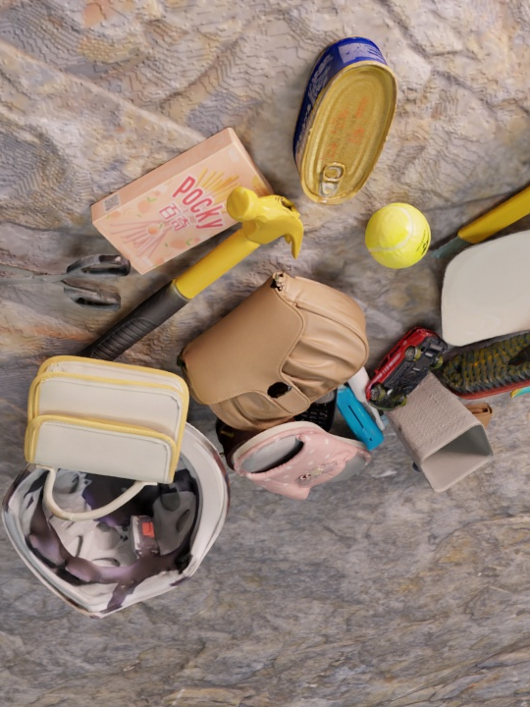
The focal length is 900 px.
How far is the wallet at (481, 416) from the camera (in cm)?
123.8
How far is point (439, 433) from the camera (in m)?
1.080
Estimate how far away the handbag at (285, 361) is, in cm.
98.2
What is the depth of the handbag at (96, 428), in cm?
95.3
